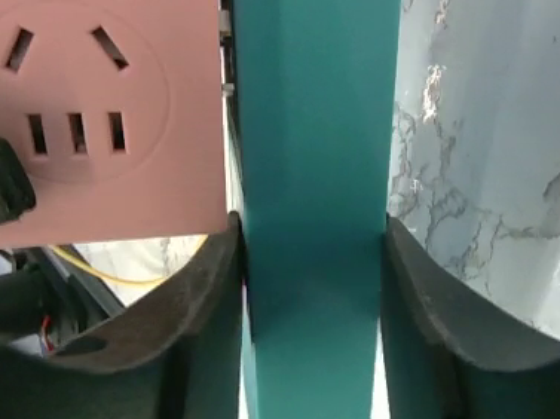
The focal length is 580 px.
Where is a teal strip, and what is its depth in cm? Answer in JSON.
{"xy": [312, 164], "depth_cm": 11.5}
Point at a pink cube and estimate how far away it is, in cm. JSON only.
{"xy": [60, 75], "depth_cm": 9.8}
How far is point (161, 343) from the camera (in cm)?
7.4
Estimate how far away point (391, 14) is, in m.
0.105
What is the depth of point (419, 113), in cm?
18.5
